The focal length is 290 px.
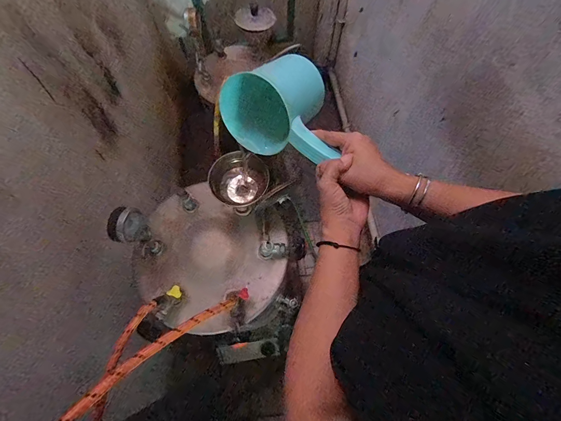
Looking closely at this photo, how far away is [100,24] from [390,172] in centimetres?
90.0

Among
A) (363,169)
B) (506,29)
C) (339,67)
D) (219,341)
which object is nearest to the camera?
(363,169)

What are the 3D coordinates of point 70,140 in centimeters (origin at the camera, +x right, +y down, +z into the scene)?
(-48.2, -16.1, 67.0)

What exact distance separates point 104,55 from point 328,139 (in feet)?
2.528

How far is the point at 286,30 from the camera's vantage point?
1360 millimetres

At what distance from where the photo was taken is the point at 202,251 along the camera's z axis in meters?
0.645

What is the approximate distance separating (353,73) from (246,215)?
967 millimetres

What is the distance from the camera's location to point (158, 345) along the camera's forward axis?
392 mm

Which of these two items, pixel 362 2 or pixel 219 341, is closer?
pixel 219 341

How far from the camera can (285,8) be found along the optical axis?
1274 mm

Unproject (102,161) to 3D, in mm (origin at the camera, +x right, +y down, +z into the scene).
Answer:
(-440, -121, 722)

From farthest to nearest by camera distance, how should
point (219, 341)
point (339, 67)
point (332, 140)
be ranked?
point (339, 67) > point (219, 341) > point (332, 140)

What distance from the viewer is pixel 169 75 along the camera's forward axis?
1316 millimetres

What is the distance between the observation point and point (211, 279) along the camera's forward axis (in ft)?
2.036

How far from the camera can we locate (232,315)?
0.565 metres

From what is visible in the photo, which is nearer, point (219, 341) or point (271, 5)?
point (219, 341)

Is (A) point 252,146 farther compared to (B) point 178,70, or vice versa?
(B) point 178,70

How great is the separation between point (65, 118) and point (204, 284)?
0.491m

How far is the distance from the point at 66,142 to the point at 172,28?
0.902 meters

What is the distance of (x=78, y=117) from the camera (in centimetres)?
68.0

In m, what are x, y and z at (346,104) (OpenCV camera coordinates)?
(0.313, -0.503, 1.392)

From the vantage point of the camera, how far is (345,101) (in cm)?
141.0

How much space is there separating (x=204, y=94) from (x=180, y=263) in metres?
0.526
